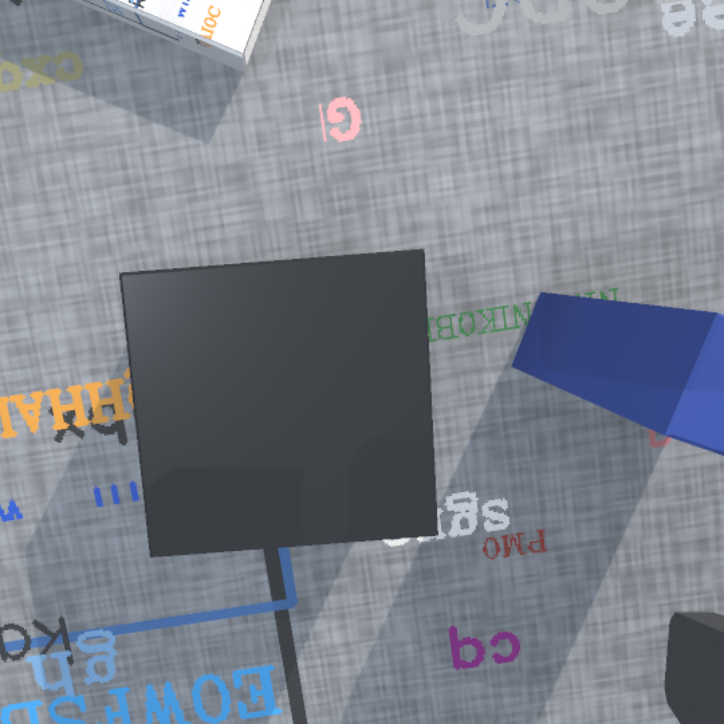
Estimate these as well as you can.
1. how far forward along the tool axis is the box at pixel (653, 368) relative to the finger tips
2.4 in
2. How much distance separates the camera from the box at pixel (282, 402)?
6.6 in
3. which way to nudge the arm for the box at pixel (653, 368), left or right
Right
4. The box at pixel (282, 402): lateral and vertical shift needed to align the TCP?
Right: 0.1 in and up: 0.8 in
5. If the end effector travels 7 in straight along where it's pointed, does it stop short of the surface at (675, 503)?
No
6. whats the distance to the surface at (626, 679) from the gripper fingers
8.4 in
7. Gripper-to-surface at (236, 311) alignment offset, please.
Left: 0.3 in and up: 1.7 in
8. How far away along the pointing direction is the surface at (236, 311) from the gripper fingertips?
2.9 in
